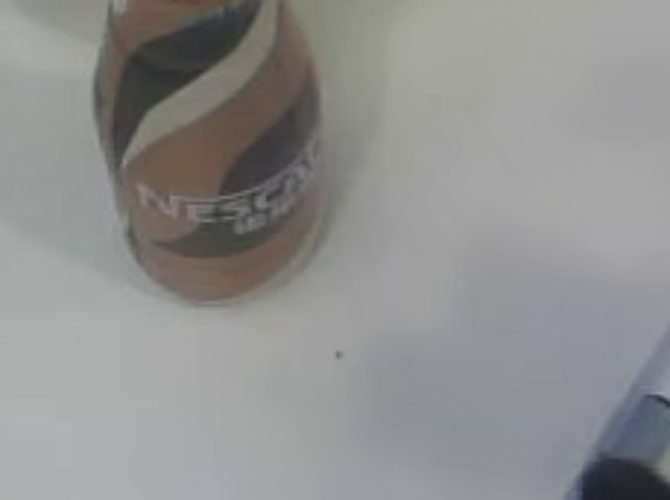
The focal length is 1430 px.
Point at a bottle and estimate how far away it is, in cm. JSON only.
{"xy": [206, 100], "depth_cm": 32.1}
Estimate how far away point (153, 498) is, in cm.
37.8
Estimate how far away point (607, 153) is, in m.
0.424
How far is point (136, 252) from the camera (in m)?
0.393
